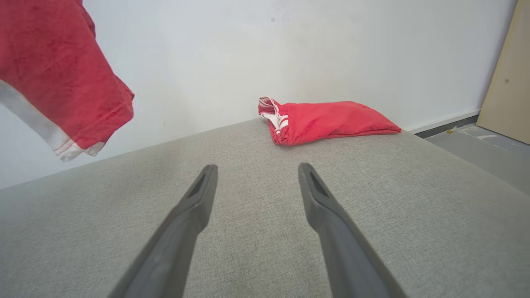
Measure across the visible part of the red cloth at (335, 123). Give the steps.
Actual span ≈ 22.1 cm
Opposite edges: (269, 120), (399, 127)
Apparent span = sqrt((399 - 269)^2 + (127 - 120)^2) = 130 px
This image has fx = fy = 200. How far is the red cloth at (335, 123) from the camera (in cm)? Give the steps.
Depth = focal length * actual span / apparent span = 200 * 22.1 / 130 = 34.0 cm
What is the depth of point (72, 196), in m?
0.30
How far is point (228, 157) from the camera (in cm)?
32.7
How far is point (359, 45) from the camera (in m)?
0.61
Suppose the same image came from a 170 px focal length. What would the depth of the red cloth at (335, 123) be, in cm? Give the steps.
Depth = focal length * actual span / apparent span = 170 * 22.1 / 130 = 28.9 cm
